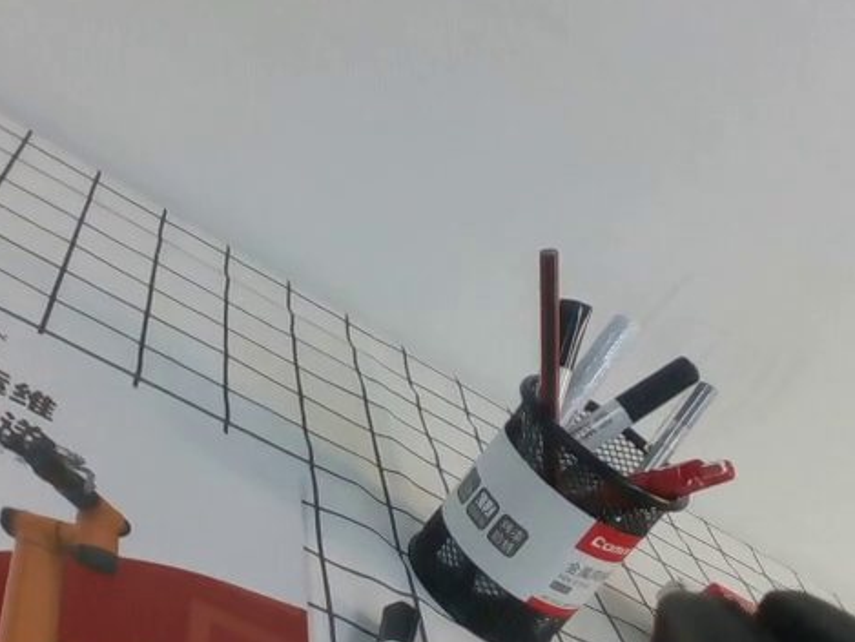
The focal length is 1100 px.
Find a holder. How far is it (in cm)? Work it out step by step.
Position in the image: (515, 549)
Edge pixels: (470, 472), (609, 572)
Size in the image = √((609 − 470)² + (572 − 472)²) = 171 px
Physical size ≈ 7.5 cm
Depth = focal length × physical size / size in the image = 1100 × 7.5 / 171 = 48.2 cm
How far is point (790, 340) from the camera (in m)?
0.813
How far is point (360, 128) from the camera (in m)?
0.727
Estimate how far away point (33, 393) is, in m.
0.440
